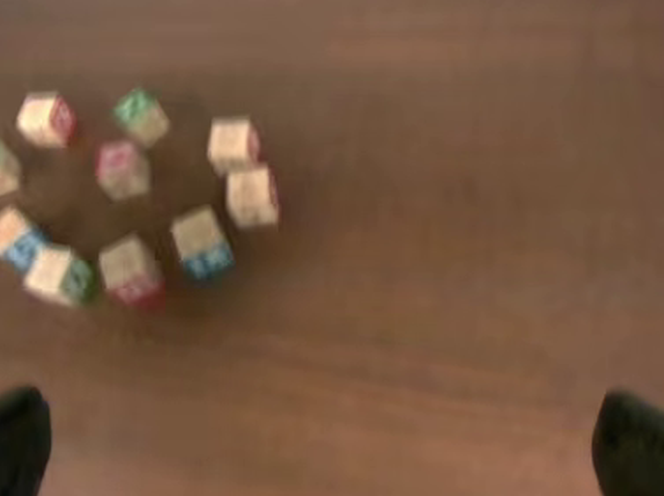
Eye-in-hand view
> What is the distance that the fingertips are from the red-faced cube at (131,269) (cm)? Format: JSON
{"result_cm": 32.9}
